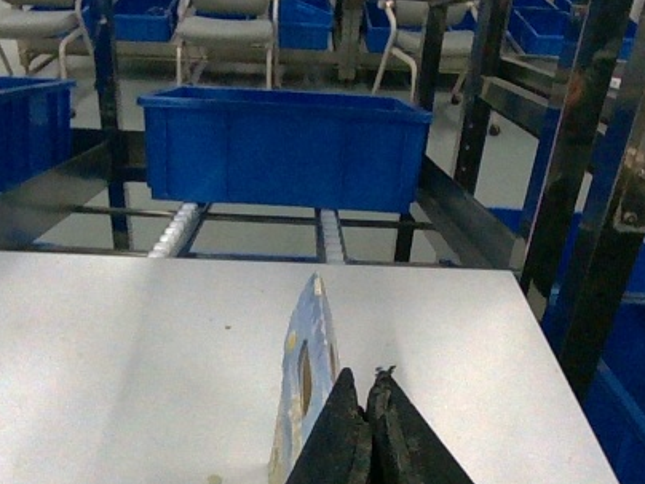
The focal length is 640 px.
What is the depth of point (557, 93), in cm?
60.0
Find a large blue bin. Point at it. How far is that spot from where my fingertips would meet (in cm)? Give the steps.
Where the fingertips would meet: pixel (365, 384), depth ≈ 10.1 cm
Large blue bin: pixel (224, 146), depth ≈ 104.6 cm
Ahead = object depth − fingertip depth = 104.6 − 10.1 = 94.5 cm
Right of the fingertips ≈ -14.6 cm
Down from the fingertips ≈ -17.5 cm
Distance = √(ahead² + right² + down²) = √(94.5² + (-14.6)² + (-17.5)²) = 97.2 cm
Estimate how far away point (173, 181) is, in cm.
107.7
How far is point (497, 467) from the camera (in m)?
0.430
